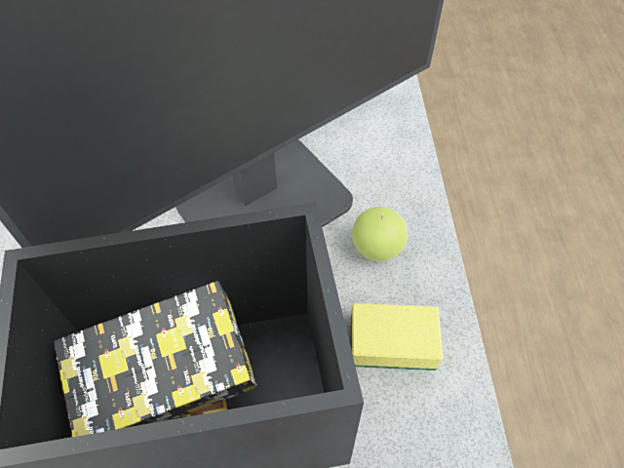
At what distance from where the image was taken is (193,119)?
2.048 feet

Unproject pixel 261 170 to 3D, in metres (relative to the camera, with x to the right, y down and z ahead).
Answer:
(-0.069, -0.088, 0.784)

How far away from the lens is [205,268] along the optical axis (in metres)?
0.601

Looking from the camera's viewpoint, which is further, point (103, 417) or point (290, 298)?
point (290, 298)

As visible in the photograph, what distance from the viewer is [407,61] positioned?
801 millimetres

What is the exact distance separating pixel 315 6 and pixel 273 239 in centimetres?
25.8

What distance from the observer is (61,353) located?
1.807ft

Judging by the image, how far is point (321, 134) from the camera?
91.0 cm

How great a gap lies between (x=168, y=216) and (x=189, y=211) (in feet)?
0.113

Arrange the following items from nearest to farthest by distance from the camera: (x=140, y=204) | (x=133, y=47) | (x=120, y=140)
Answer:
(x=133, y=47) < (x=120, y=140) < (x=140, y=204)

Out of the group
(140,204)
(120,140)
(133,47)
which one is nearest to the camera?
(133,47)

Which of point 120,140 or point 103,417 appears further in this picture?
point 120,140

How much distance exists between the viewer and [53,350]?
0.580m

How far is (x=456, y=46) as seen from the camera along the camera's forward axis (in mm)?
2075

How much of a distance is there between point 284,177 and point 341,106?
139mm

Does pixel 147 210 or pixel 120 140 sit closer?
pixel 120 140

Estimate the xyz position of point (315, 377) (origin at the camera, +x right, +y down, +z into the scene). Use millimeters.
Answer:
(4, 172, 688)

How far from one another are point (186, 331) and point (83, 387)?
0.358 feet

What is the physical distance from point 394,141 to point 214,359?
0.495 meters

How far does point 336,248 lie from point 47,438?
422 mm

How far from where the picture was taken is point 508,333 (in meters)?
1.464

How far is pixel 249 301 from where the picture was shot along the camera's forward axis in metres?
0.680

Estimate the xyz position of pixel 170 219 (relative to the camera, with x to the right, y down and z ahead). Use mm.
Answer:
(-204, -20, 820)
